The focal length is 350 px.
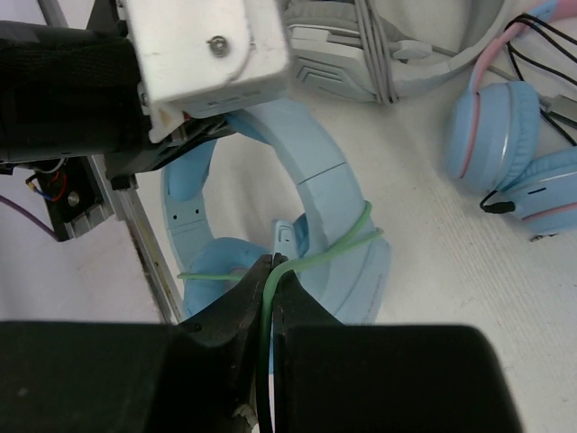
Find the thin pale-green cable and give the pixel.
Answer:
(338, 245)

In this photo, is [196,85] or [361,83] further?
[361,83]

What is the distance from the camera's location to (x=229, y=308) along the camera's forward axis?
0.088 m

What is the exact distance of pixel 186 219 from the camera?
0.308 metres

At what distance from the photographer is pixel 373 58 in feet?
0.880

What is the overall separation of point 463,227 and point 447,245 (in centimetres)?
2.2

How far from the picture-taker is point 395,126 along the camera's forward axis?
0.347m

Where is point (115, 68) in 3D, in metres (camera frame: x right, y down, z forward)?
(-0.073, -0.065, 0.148)

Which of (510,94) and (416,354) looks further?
(510,94)

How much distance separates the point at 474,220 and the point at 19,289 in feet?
2.025

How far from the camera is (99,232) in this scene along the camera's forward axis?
1.547 ft

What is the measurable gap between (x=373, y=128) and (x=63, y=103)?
280 millimetres

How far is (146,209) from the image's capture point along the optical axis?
1.464 feet

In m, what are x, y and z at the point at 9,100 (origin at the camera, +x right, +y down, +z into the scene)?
(-0.103, -0.045, 0.129)

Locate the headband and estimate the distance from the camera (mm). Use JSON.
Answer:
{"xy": [315, 171], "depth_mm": 198}

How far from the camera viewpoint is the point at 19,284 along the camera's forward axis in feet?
1.717

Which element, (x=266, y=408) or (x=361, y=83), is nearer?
(x=266, y=408)

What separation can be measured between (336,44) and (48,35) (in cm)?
19.6

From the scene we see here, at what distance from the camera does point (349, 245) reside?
20.6cm
